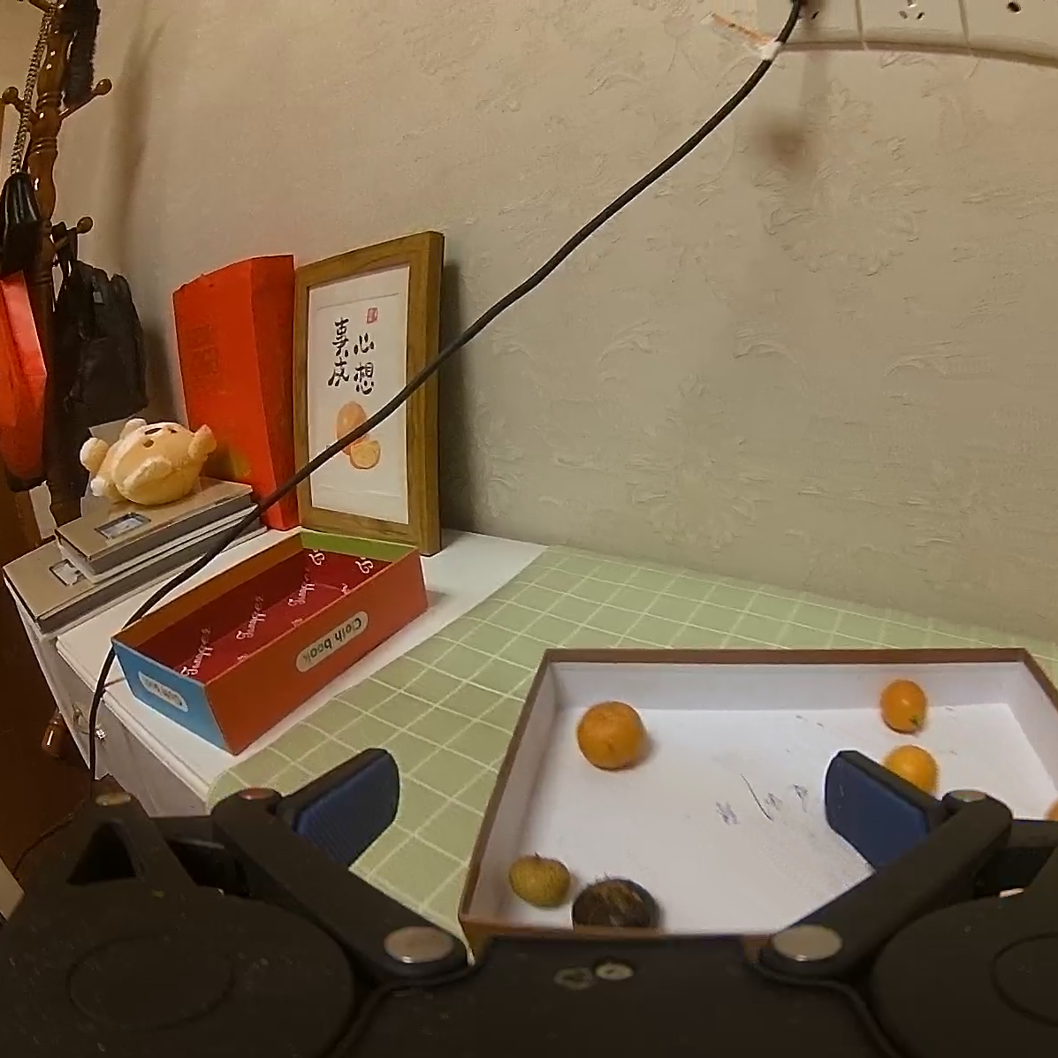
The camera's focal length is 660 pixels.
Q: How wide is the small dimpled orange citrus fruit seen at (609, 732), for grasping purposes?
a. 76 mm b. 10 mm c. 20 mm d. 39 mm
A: d
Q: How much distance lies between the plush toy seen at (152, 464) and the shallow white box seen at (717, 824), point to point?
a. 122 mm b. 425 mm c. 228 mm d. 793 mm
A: d
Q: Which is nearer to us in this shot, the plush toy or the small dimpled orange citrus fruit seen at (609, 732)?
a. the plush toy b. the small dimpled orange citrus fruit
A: b
